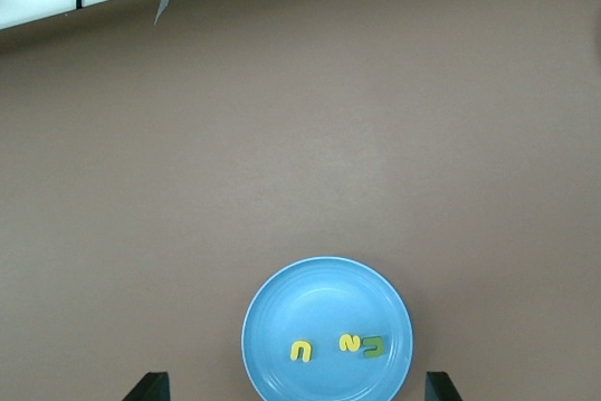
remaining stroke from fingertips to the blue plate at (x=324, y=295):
35.0 centimeters
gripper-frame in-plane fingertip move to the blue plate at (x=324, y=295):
right 0.8 centimeters, then down 6.2 centimeters
